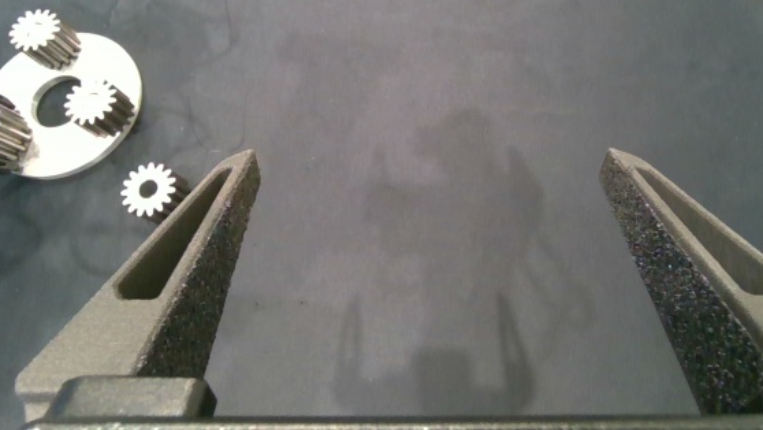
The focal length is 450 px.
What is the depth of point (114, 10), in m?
0.420
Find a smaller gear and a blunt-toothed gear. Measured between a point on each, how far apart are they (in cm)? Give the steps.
Smaller gear: pixel (156, 188), depth ≈ 34.0 cm
Blunt-toothed gear: pixel (44, 39), depth ≈ 36.9 cm
Difference across the image ≈ 16.6 cm
Depth difference = 36.9 - 34.0 = 2.9 cm
Straight-line distance = √(difference across the image² + depth difference²) = √(16.6² + 2.9²) = 16.9 cm
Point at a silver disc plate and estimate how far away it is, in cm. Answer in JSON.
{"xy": [64, 149], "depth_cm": 36.5}
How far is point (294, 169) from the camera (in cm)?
35.6
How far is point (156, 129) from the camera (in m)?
0.375
